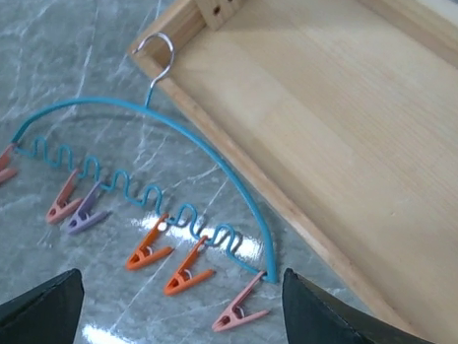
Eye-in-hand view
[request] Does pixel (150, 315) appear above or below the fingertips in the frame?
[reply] below
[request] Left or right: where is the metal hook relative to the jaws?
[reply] left
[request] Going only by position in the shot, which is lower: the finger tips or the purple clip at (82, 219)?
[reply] the finger tips
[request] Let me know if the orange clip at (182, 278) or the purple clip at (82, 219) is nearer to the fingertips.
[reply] orange clip
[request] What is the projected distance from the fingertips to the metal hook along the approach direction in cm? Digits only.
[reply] 37.9
